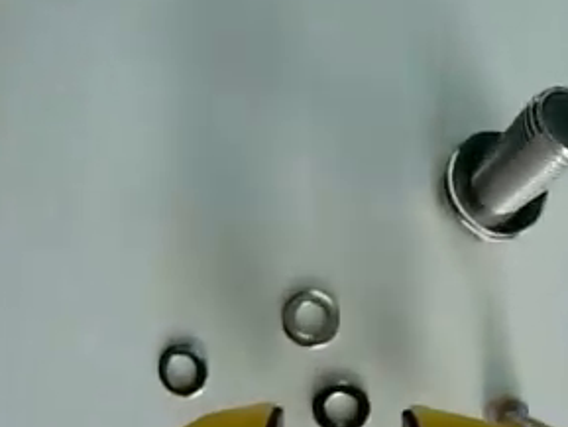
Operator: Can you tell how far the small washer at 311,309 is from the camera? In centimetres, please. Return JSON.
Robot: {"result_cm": 13.8}
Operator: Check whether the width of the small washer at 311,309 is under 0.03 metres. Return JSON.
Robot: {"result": true}
